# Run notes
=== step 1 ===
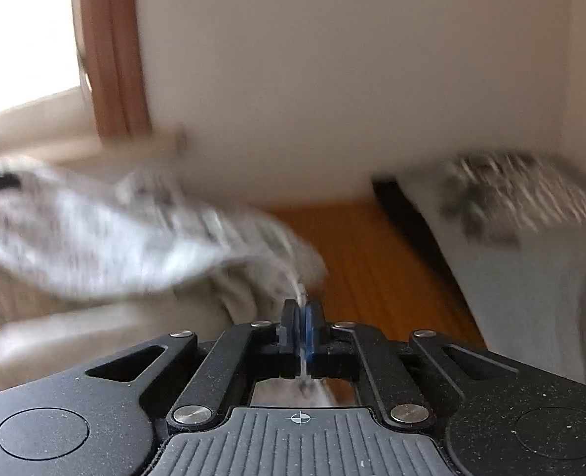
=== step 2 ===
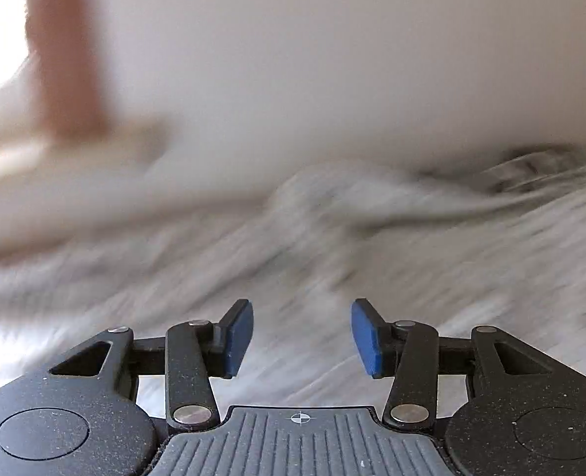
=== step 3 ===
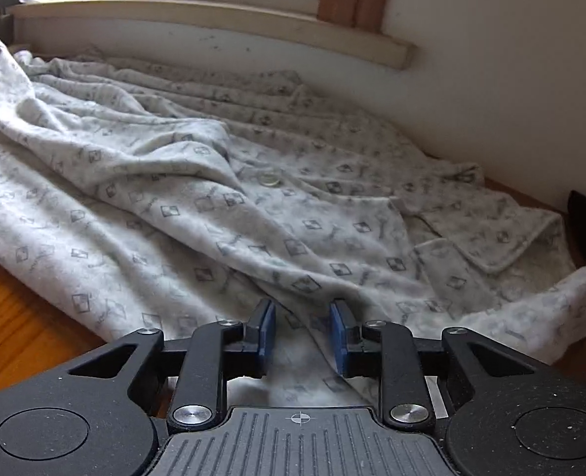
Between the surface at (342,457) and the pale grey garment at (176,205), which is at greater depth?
pale grey garment at (176,205)
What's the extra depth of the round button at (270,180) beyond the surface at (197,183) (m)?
0.039
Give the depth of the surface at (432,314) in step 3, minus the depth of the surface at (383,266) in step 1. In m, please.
-0.190
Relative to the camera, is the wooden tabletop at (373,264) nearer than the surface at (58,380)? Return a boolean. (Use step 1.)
False
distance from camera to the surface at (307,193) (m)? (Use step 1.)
0.504
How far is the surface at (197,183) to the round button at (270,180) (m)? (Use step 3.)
0.058
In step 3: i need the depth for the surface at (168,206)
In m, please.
0.200
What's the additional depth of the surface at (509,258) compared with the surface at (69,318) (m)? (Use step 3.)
0.079
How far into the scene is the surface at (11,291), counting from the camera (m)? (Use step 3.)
0.153
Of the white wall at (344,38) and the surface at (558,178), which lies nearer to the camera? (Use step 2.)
surface at (558,178)
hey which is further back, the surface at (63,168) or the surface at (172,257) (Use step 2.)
surface at (63,168)
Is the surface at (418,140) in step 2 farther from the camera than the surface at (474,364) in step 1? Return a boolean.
True
